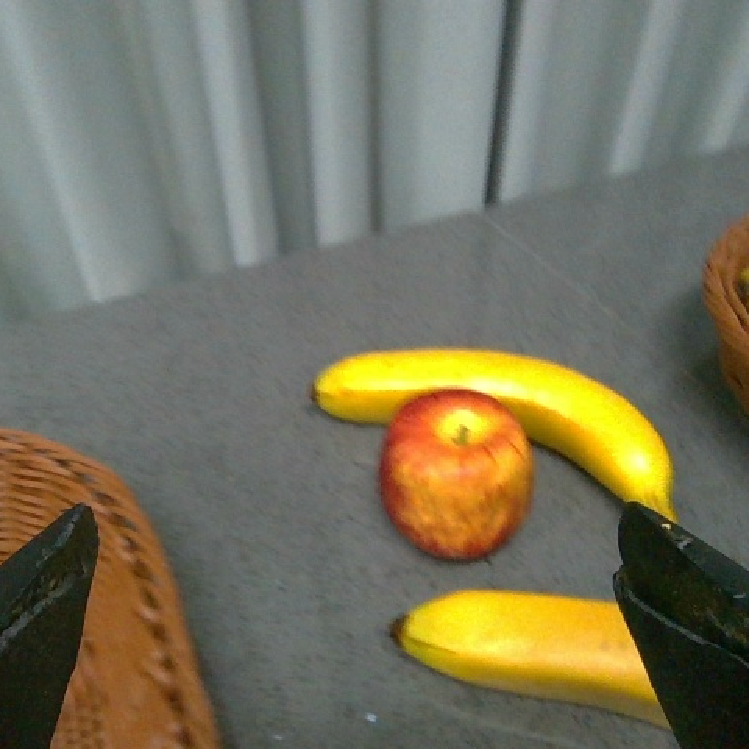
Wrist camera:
To blur out the long banana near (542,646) for privacy, which half of the image can stay sharp, right or left?

left

If the image is split into two equal columns numbered 0 and 1 from the right, which holds the long banana, column 0 or column 1?

column 0

